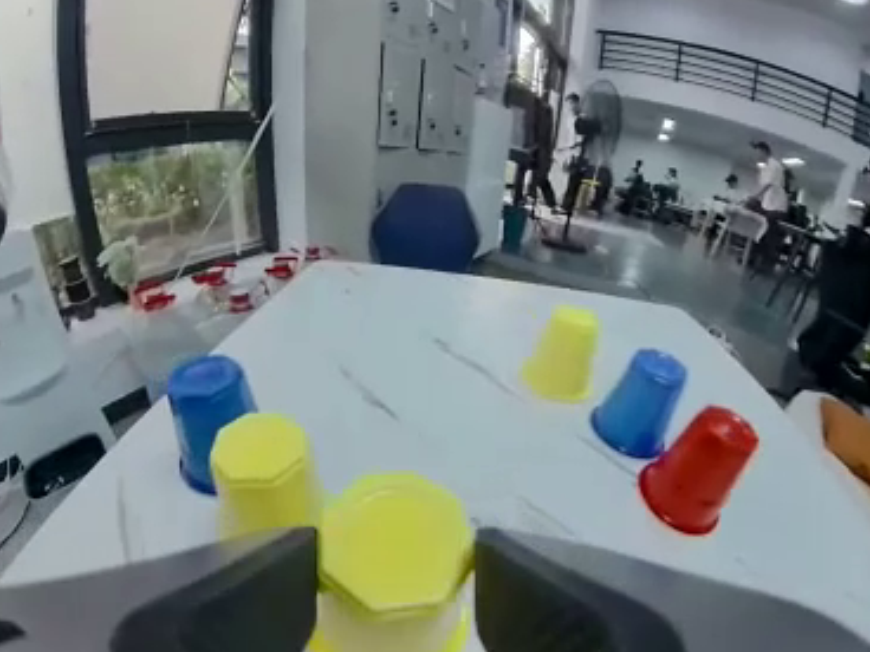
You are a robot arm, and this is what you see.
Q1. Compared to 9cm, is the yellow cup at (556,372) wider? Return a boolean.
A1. False

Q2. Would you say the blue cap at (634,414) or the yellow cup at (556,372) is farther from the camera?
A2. The yellow cup, I'd say.

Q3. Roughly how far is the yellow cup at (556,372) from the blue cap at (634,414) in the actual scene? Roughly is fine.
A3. Looks like 8cm.

